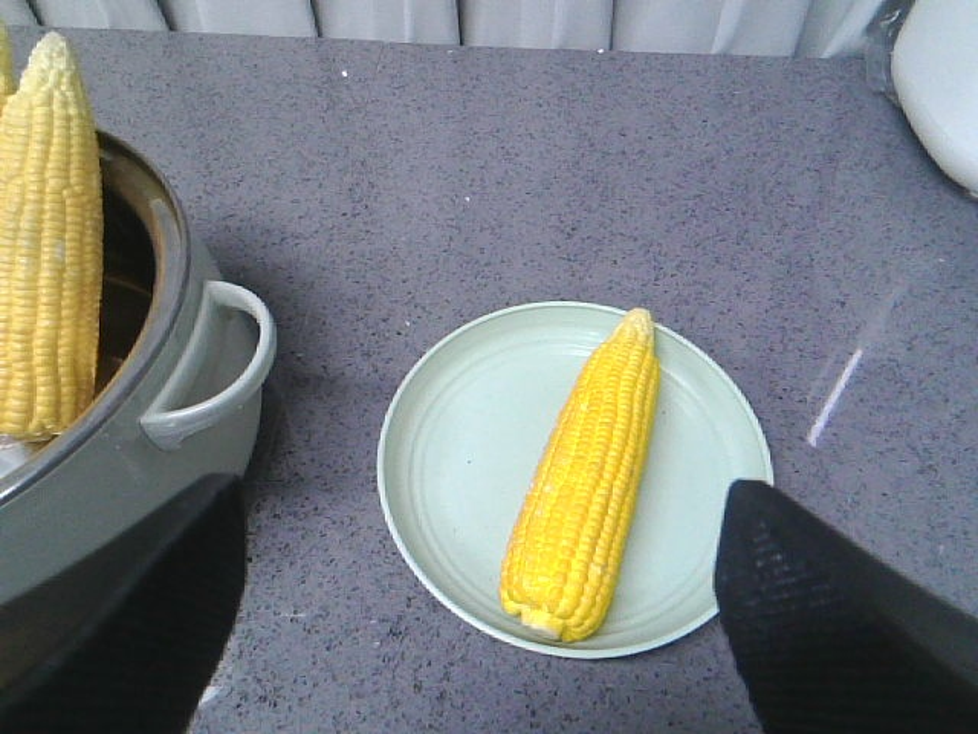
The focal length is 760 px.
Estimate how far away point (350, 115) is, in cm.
59.6
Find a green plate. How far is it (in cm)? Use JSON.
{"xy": [469, 419], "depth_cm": 41.4}
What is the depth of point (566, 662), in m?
0.35
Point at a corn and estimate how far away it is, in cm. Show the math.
Position in the image: (566, 549)
Endpoints: (541, 458), (638, 485)
Size in the image = √((638 − 541)² + (485 − 458)²) = 101 px
Actual size ≈ 4.7 cm
Depth = focal length × actual size ÷ size in the image = 760 × 4.7 ÷ 101 = 35.4 cm
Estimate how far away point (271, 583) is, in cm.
37.0
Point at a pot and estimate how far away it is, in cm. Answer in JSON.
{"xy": [100, 500], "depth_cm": 28.4}
